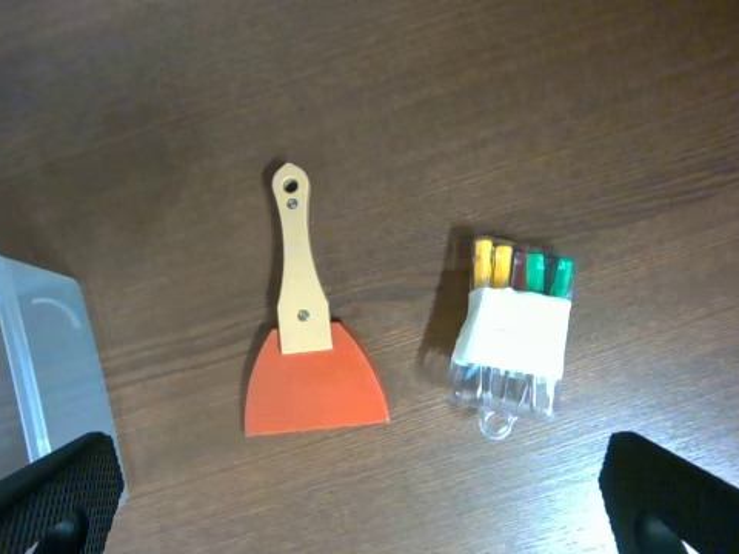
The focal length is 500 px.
From the lens, the wooden handle seen at (x=308, y=339) is about 331 millimeters away.
Between the wooden handle seen at (x=308, y=339) and the point at (x=39, y=57), the distance is 300 millimeters.
The estimated depth of the point at (x=433, y=182) from the camera is 360 millimeters.
From the viewpoint of this photo, the point at (x=39, y=57) is 369 millimeters away.
Along the camera's viewing axis, the point at (x=465, y=145) is 363 millimeters out.
The depth of the point at (x=299, y=433) is 341 millimeters.
The point at (x=715, y=305) appears at a camera distance of 352 millimeters.
